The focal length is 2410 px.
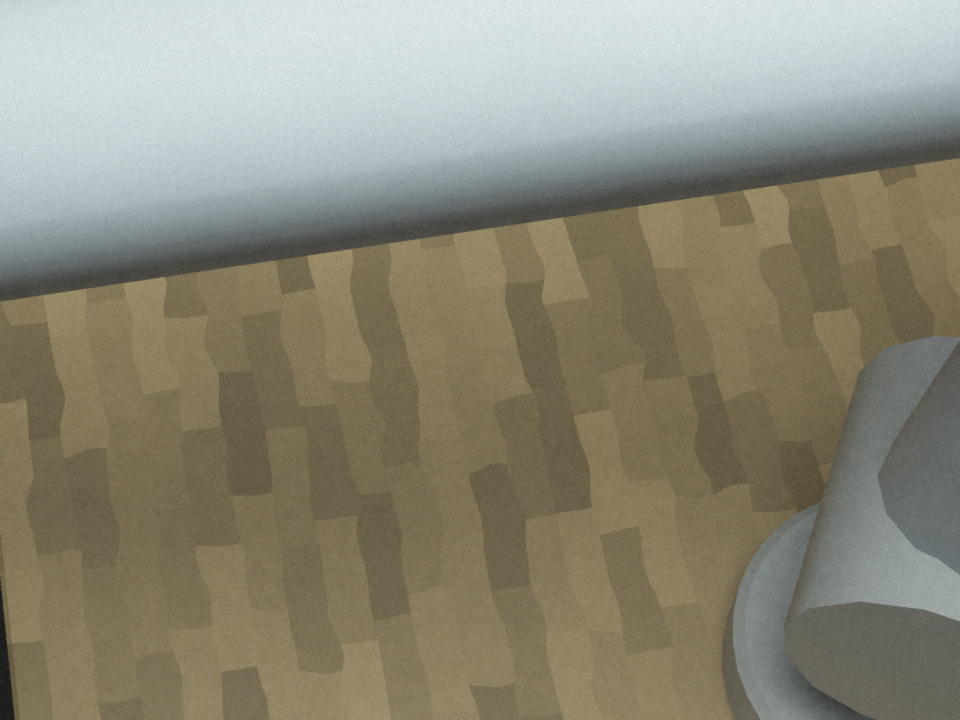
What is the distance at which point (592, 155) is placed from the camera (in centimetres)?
52.9

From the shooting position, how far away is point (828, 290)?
3.358ft

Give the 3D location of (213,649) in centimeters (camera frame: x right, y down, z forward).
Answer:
(-10.2, 11.1, 92.7)

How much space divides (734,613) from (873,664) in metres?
0.11

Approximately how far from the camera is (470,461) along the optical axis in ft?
3.19

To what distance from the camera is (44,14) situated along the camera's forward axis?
0.54m

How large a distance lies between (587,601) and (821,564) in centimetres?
16.4

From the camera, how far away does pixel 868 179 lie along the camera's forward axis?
3.453ft

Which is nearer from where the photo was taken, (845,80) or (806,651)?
(845,80)

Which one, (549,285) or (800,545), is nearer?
(800,545)

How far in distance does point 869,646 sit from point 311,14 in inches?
14.32

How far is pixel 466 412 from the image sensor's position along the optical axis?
3.228 ft

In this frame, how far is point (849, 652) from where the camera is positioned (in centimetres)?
81.2

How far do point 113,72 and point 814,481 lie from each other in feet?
1.67

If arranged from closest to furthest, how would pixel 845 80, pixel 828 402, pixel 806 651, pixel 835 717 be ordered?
pixel 845 80
pixel 806 651
pixel 835 717
pixel 828 402

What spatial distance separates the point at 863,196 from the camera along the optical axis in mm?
1048

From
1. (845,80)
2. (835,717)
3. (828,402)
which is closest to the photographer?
(845,80)

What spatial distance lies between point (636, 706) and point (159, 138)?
454 millimetres

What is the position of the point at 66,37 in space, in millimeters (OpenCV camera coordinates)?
(-93, -72, 539)

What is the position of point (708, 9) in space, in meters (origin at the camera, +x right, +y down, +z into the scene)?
(0.049, -0.075, 0.514)

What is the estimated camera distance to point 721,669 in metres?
0.94

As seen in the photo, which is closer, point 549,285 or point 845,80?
point 845,80
